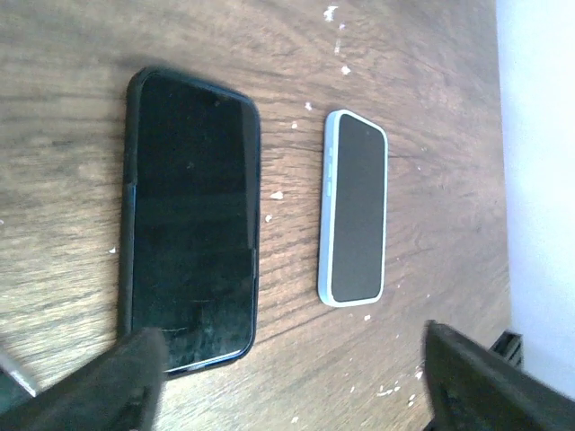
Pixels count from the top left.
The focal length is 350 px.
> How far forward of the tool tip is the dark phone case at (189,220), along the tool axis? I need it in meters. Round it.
0.09
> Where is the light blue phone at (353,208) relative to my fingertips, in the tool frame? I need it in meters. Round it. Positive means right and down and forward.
0.05, 0.04, 0.18
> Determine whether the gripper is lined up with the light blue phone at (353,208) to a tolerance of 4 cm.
no
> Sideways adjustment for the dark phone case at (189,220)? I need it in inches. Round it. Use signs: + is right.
-2
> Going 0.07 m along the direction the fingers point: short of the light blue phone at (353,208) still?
yes
